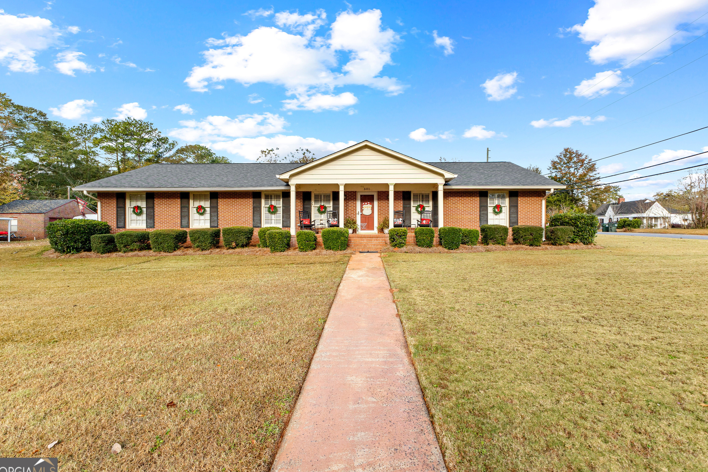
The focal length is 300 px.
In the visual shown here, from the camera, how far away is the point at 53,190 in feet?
127

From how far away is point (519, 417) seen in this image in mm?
2295

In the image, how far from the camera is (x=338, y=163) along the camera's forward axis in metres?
14.1

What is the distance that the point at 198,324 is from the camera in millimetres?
4479

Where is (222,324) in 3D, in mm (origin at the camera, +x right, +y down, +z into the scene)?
(-1886, 1262, 4450)

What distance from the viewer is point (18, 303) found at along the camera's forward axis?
5772 mm

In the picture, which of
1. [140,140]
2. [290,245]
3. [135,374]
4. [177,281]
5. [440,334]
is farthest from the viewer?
[140,140]

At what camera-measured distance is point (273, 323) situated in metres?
4.44

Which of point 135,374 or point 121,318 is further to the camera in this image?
point 121,318

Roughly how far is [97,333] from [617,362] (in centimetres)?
621

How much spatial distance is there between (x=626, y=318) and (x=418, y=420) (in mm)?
4027

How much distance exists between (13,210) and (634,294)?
40.7 metres

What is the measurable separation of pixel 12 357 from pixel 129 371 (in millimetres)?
1573

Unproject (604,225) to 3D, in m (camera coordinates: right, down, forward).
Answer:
(31.12, -1.35, 36.90)

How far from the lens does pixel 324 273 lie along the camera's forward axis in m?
8.24

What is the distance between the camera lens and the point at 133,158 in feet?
120

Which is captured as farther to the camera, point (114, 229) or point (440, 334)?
point (114, 229)

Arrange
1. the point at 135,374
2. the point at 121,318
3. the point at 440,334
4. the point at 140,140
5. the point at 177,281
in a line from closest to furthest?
the point at 135,374 < the point at 440,334 < the point at 121,318 < the point at 177,281 < the point at 140,140

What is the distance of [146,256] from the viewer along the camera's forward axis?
40.8ft

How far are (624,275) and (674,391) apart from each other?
245 inches

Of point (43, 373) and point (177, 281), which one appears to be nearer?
point (43, 373)

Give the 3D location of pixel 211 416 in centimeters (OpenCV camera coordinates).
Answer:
(-109, 139, 241)

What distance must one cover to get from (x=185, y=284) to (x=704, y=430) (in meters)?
8.18
